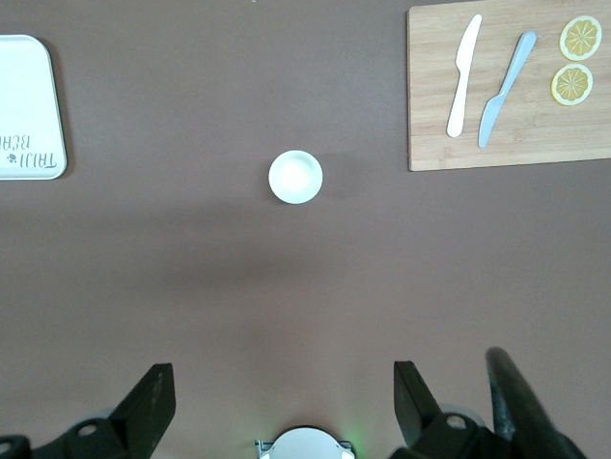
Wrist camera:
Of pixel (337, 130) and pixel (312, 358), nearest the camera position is pixel (337, 130).
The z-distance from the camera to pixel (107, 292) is 67.4 cm.
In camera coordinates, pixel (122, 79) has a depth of 59.2 cm.
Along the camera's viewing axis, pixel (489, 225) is 61.9 cm out.
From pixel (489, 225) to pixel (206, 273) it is 49.2 cm.
